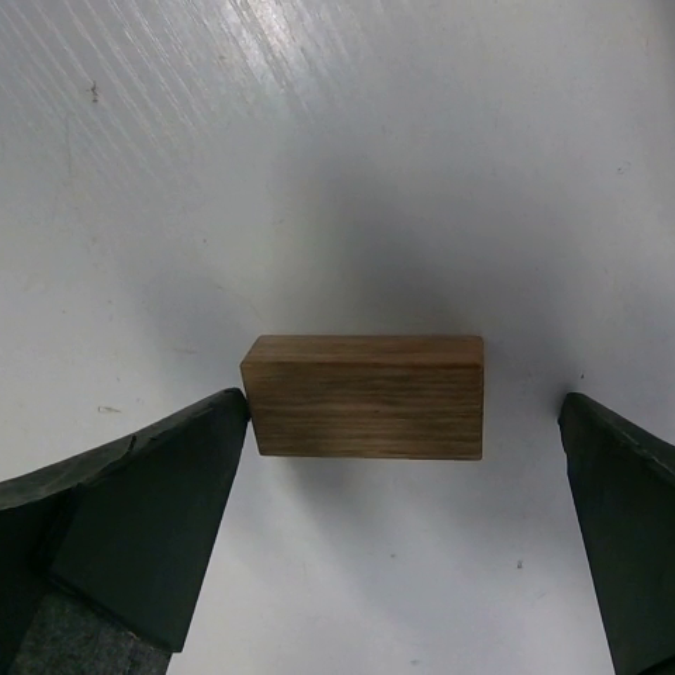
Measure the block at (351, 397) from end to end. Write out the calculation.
Physical size ≈ 5.8 cm
Opposite edges: (248, 397), (481, 397)
Size in the image = 481 − 248 = 233 px
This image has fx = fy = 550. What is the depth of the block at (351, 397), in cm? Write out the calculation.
Depth = focal length × physical size / size in the image = 550 × 5.8 / 233 = 13.7 cm
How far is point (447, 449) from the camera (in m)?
0.141
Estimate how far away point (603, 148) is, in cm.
11.7
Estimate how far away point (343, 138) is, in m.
0.120
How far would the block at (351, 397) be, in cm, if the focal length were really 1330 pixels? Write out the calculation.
Depth = focal length × physical size / size in the image = 1330 × 5.8 / 233 = 33.1 cm
